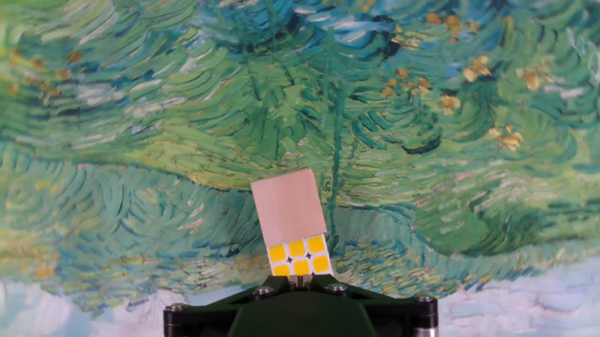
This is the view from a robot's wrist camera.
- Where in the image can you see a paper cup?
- paper cup not found
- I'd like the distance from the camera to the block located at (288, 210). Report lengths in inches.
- approximately 15.4 in
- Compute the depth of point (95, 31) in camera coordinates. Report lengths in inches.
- approximately 17.0 in
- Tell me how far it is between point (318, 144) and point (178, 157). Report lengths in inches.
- approximately 5.8 in
